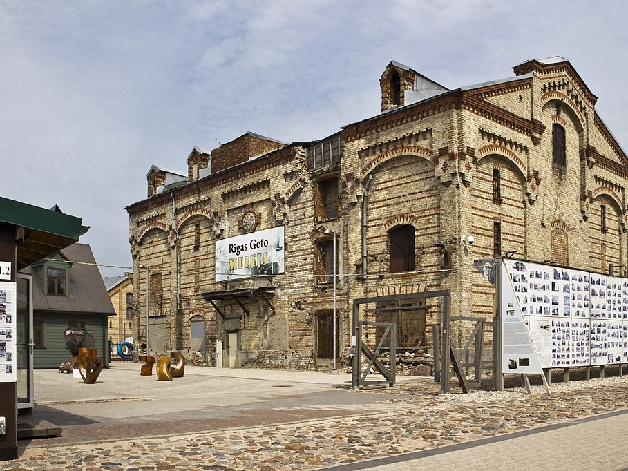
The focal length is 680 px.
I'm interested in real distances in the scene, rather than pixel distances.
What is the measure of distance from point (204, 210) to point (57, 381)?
1444 centimetres

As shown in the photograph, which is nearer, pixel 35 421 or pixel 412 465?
pixel 412 465

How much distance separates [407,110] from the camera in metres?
24.4

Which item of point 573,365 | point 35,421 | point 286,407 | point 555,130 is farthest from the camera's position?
point 555,130

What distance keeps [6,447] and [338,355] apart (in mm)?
19772

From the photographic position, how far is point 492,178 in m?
24.3

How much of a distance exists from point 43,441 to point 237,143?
88.3ft

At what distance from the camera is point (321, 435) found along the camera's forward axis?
368 inches

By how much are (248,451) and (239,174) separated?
25195 millimetres

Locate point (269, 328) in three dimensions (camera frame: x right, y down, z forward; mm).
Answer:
(-1988, 4119, 30272)

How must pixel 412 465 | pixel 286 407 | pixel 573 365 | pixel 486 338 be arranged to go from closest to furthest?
pixel 412 465
pixel 286 407
pixel 573 365
pixel 486 338

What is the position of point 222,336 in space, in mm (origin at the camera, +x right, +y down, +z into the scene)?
(-4362, 4844, 32733)

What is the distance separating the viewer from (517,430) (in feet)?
31.7

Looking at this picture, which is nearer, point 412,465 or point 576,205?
point 412,465

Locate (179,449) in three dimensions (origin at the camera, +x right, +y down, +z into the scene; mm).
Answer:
(-1604, 2569, 8203)

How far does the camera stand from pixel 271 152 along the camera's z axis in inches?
1213

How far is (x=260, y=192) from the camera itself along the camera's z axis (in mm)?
31534

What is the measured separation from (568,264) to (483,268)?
41.5 feet

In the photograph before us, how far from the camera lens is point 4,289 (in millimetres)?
7801

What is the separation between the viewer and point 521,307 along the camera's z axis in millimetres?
15839

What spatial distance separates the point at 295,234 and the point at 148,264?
1311cm

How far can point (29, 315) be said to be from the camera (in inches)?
394

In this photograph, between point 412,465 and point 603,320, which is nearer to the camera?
point 412,465
